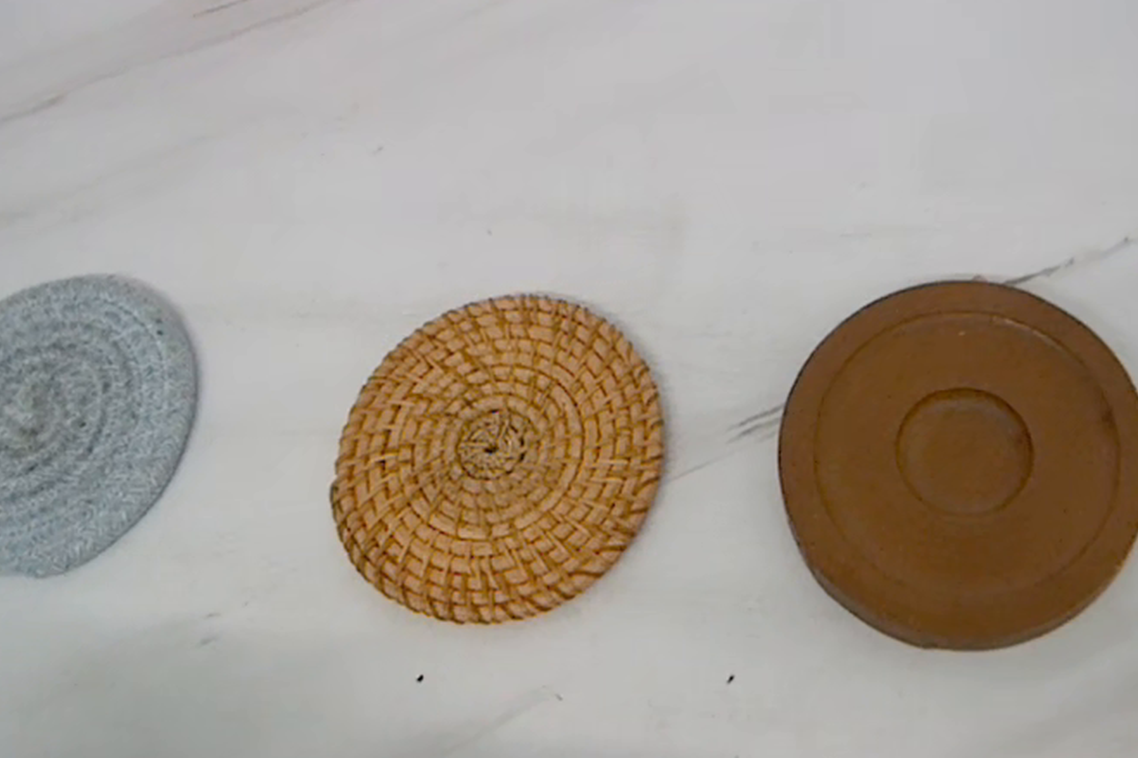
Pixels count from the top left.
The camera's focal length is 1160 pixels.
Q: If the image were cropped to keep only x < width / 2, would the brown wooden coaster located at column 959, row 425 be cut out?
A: Yes
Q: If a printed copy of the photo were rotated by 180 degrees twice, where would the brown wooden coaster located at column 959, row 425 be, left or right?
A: Right
